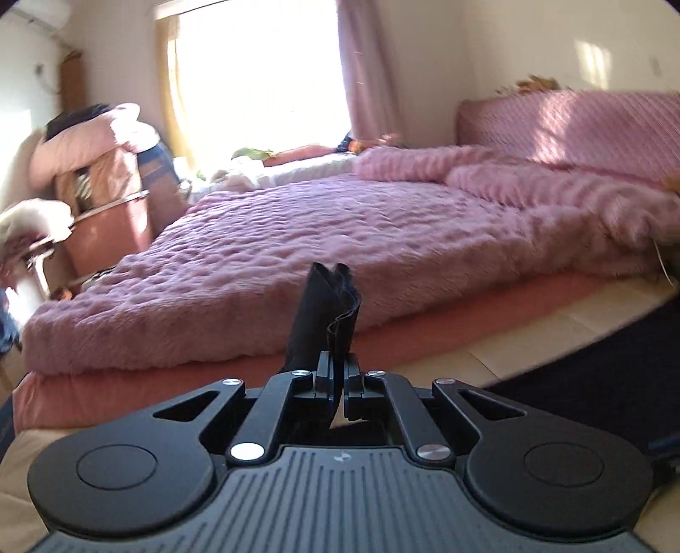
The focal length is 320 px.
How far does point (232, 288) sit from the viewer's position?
427 millimetres

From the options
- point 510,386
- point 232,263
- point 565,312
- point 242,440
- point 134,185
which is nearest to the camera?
point 242,440

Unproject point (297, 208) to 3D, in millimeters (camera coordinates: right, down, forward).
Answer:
(-152, -274, 1136)

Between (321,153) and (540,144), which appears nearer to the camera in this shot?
(540,144)

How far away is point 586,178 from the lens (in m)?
0.497

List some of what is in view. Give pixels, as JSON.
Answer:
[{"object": "pants", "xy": [327, 306]}, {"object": "bright window", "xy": [259, 72]}]

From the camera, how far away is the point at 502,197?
80.3 centimetres

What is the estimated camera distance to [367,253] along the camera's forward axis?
0.472 m

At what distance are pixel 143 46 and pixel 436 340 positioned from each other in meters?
2.638

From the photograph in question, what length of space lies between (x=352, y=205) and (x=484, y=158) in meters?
0.570

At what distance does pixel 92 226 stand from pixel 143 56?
1.319 meters

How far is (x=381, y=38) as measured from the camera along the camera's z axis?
1.715 metres

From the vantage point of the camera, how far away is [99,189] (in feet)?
4.489

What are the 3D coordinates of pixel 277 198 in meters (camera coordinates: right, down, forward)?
(-0.288, -0.397, 1.443)

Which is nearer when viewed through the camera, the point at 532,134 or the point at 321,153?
the point at 532,134

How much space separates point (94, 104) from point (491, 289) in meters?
2.714

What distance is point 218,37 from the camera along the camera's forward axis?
1.690m

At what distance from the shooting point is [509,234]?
1.686ft
